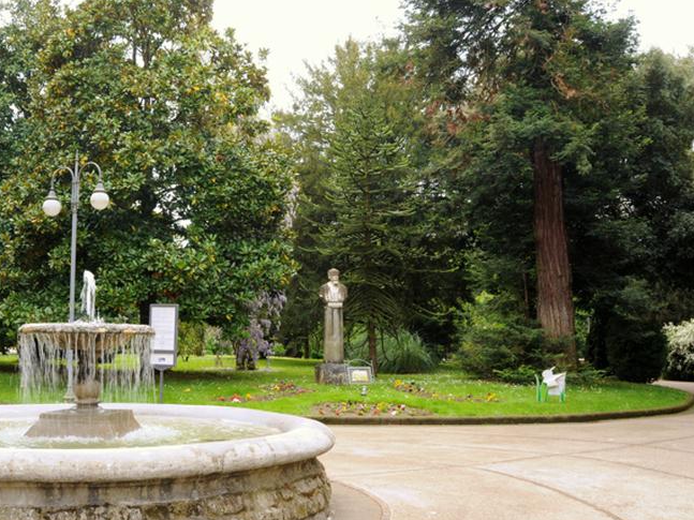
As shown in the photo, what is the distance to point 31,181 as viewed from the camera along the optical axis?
18844mm

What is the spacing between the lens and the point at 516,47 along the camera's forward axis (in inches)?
817

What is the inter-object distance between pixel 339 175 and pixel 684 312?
21.0m

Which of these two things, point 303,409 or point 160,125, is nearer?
point 303,409

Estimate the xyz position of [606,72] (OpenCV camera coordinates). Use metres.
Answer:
(7.01, -5.09, 20.05)

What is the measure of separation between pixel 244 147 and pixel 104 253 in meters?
4.95

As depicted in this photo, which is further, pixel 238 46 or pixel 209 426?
pixel 238 46

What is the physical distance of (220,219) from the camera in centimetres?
1959

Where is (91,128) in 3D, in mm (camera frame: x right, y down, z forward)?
(-6860, -3548, 18859)

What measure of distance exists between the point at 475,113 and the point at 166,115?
8938 mm

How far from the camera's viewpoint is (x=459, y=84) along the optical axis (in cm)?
2241

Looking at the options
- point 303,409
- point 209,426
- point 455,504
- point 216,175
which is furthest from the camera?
point 216,175

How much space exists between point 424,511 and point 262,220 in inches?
607

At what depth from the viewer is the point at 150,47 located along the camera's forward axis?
21.5 metres

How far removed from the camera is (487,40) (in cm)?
2149

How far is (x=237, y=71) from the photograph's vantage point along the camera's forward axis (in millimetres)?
21720

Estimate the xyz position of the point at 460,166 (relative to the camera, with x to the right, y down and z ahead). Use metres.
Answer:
(3.55, -2.94, 22.95)

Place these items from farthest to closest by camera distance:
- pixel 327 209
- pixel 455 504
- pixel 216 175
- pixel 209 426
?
pixel 327 209 > pixel 216 175 > pixel 209 426 > pixel 455 504

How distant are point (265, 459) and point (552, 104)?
17.2m

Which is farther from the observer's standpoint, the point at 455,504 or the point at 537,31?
the point at 537,31

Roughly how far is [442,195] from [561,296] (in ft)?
23.4

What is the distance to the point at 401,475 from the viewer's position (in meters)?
8.13

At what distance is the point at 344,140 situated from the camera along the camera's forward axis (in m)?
25.5
